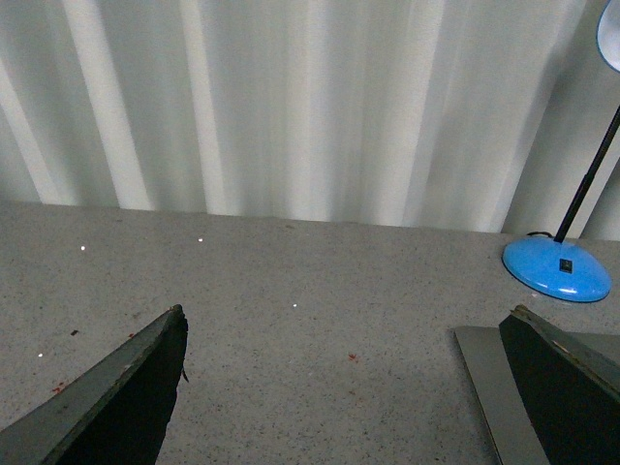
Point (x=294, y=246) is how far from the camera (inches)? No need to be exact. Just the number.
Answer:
23
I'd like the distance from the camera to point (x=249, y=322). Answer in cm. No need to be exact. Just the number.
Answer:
45
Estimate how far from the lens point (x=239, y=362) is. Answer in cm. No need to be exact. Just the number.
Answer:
40
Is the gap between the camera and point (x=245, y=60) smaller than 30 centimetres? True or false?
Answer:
false
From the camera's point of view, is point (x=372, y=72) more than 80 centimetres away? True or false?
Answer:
false
